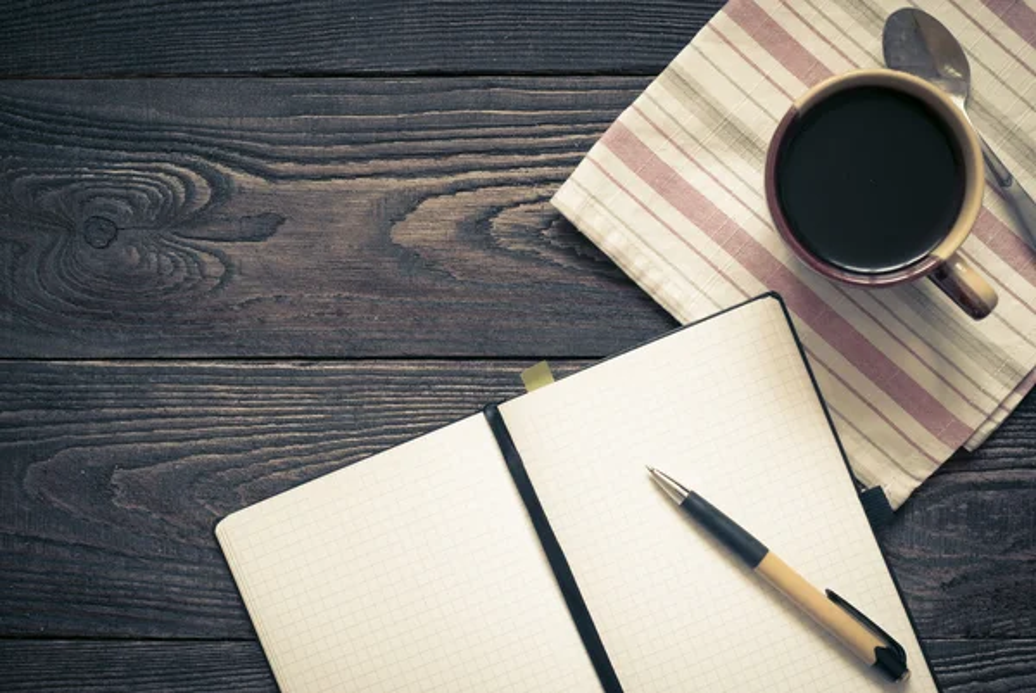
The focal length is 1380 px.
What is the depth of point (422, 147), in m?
0.620
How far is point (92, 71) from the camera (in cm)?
63.1
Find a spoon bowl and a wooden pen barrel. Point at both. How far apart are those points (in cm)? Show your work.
Spoon bowl: pixel (926, 52), depth ≈ 58.3 cm
Wooden pen barrel: pixel (821, 607), depth ≈ 56.4 cm
Difference across the image ≈ 23.5 cm
Depth difference = 58.3 - 56.4 = 1.9 cm
Total distance = √(difference across the image² + depth difference²) = √(23.5² + 1.9²) = 23.6 cm
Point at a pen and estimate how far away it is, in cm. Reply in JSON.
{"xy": [793, 584], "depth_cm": 56.7}
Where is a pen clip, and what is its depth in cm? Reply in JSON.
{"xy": [881, 655], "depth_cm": 56.2}
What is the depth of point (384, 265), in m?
0.620
